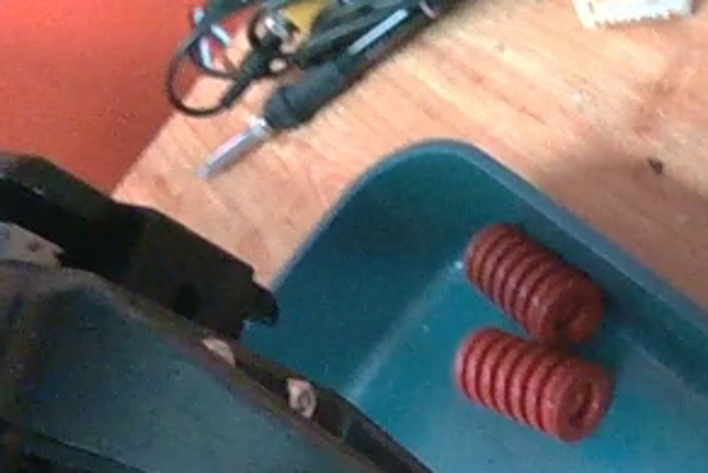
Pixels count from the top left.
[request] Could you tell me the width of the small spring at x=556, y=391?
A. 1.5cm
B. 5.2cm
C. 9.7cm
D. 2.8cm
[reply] D. 2.8cm
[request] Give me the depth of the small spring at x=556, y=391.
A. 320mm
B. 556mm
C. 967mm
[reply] A. 320mm
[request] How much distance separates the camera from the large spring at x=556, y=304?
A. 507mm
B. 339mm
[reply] B. 339mm
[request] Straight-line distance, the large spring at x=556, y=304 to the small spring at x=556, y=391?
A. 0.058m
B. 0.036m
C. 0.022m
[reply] B. 0.036m
